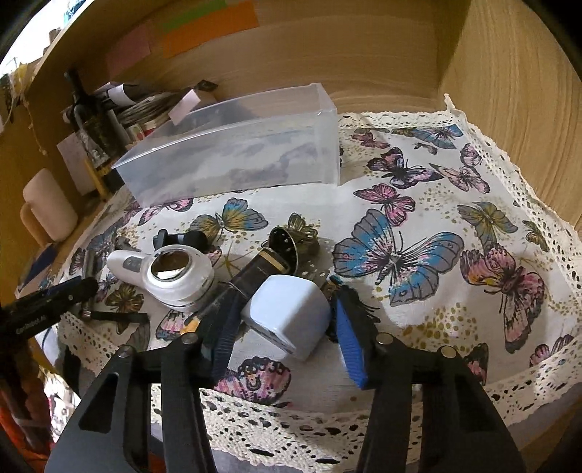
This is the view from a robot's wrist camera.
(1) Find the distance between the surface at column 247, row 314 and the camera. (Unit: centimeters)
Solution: Approximately 9.9 centimeters.
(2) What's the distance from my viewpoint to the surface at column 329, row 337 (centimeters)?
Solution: Approximately 11.3 centimeters.
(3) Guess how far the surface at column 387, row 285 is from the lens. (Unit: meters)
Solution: Approximately 0.126 meters.
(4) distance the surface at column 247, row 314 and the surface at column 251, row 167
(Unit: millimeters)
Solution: Approximately 150 millimeters.
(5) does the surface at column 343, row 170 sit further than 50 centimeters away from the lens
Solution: No.
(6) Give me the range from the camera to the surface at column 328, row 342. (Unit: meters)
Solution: Approximately 0.111 meters.
